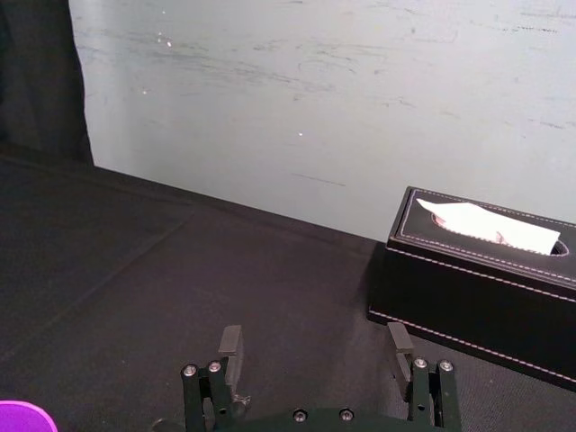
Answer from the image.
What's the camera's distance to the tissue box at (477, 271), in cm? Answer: about 27.8 centimeters
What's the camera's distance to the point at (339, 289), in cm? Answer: about 38.2 centimeters
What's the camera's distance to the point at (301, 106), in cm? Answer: about 70.2 centimeters
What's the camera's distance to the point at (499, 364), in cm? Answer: about 30.9 centimeters
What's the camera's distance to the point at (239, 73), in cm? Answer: about 72.0 centimeters
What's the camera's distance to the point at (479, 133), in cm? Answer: about 60.1 centimeters
